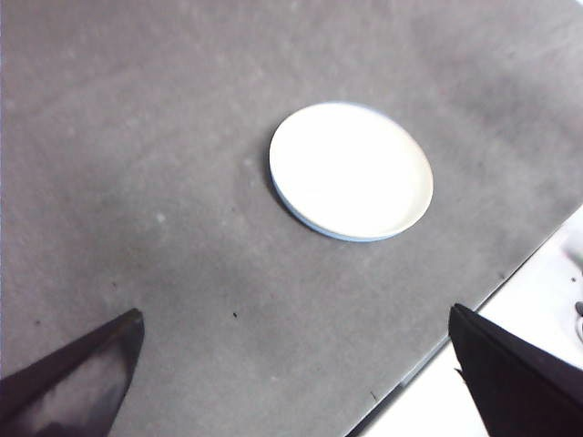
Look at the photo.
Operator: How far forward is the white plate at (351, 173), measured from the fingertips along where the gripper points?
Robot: roughly 40.2 cm
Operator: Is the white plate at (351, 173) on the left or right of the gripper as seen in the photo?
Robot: right
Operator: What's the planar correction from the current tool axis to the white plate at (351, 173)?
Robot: right: 6.5 cm / down: 5.7 cm
